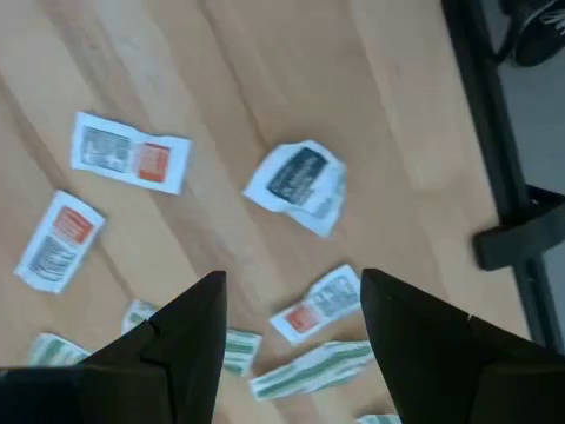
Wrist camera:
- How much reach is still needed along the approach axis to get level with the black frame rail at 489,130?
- About 0.120 m.
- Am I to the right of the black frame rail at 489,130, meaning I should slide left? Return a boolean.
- False
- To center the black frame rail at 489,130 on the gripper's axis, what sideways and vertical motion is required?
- Right by 0.120 m and up by 0.028 m.
